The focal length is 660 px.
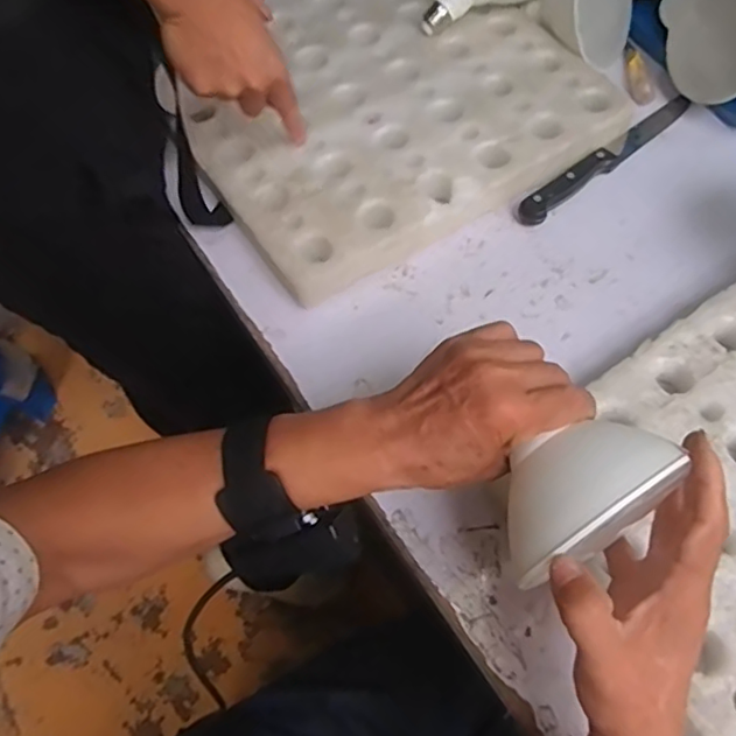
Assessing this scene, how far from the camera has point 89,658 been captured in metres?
1.229

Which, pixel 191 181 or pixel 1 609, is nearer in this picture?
pixel 1 609

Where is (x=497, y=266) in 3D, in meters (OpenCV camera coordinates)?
(0.116, -0.089, 0.576)

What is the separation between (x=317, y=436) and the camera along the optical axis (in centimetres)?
36.4

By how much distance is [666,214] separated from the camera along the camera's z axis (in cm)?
58.4

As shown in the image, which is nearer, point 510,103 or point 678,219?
point 678,219

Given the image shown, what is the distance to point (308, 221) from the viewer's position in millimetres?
582

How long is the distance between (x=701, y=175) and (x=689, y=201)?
0.119ft

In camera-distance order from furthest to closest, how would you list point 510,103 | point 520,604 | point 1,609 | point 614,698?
point 510,103 → point 520,604 → point 1,609 → point 614,698

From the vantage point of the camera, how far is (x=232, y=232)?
24.84 inches

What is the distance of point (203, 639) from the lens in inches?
47.53

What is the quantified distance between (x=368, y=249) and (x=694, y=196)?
12.17 inches

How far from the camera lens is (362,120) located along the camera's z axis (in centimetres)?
64.1

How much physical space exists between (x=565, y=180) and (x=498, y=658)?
420 millimetres

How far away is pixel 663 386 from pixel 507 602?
0.622 ft

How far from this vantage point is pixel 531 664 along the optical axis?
407 millimetres

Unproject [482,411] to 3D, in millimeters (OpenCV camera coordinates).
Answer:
(59, 22, 333)

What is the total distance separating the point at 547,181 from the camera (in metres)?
0.610

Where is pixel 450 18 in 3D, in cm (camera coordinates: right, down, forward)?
(8.8, -35.8, 68.6)

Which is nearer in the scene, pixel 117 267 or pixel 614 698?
pixel 614 698

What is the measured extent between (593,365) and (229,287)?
1.042 ft

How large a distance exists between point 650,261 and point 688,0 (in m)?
0.287

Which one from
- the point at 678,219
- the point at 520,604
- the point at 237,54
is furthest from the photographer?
the point at 678,219
